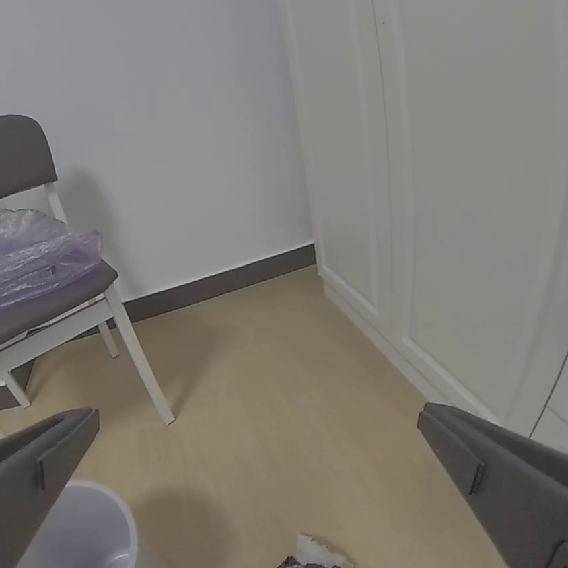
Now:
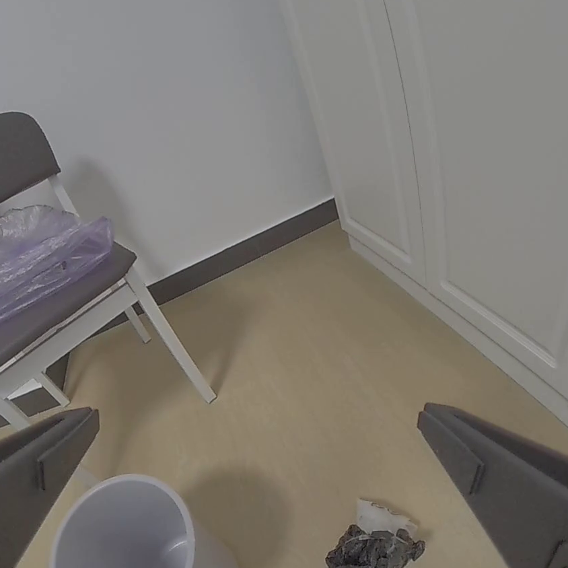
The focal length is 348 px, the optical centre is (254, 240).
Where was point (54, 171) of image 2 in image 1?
[51, 178]
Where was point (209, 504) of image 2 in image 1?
[155, 521]
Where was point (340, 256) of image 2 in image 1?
[312, 300]
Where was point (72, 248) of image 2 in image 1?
[60, 255]
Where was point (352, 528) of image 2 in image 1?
[290, 559]
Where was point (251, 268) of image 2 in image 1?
[226, 300]
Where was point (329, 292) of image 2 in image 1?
[297, 333]
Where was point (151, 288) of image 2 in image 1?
[126, 305]
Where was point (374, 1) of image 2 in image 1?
[372, 70]
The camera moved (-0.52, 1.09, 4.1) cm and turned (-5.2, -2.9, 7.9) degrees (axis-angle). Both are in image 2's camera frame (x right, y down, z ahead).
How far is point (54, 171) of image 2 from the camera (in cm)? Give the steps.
Match in image 1: (51, 178)
Lens distortion: too large to triangulate
Depth by eye ≈ 80.7 cm
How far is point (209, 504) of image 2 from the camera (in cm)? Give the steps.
Match in image 1: (155, 521)
Lens distortion: too large to triangulate
Depth by eye ≈ 58.0 cm
